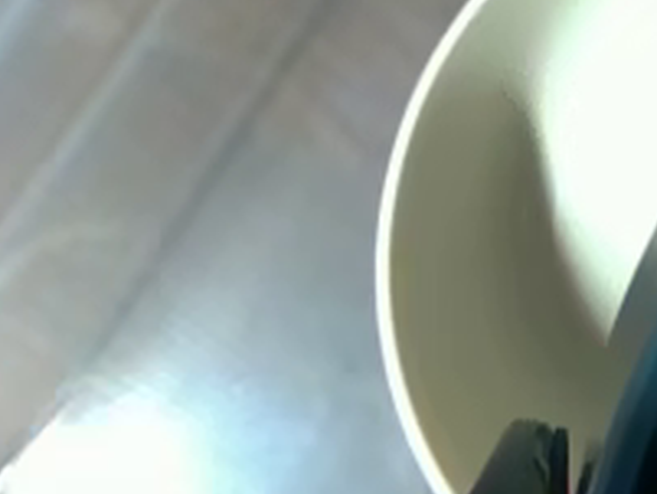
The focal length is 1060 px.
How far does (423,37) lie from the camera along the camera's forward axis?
0.921 ft

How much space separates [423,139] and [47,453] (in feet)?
0.509

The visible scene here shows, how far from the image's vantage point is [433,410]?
0.675 feet

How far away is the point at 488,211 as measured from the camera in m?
0.224

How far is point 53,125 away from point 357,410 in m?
0.110

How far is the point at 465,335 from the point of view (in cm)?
21.7

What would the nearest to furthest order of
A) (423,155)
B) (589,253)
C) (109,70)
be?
(423,155) → (589,253) → (109,70)

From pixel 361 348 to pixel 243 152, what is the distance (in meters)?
0.061

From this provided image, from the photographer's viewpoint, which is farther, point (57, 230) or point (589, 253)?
point (57, 230)

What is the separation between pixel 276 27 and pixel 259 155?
0.034 metres

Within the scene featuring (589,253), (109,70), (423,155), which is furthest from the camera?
(109,70)

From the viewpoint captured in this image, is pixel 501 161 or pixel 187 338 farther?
pixel 187 338

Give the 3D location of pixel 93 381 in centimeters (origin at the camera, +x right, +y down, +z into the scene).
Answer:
(-5.9, 3.4, 30.7)

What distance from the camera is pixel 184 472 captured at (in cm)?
30.8

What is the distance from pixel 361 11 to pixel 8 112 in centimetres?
9.6

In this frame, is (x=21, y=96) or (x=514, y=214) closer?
(x=514, y=214)

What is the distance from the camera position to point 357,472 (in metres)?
0.301

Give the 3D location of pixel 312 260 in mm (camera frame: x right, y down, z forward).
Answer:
(-3, 3, 294)

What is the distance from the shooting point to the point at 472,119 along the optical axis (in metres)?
0.217

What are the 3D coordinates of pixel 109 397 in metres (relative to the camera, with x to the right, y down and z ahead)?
(-0.055, 0.039, 0.307)

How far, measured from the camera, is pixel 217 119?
0.292m

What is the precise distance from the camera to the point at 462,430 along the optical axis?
20.9 cm

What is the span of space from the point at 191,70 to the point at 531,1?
11.2 cm
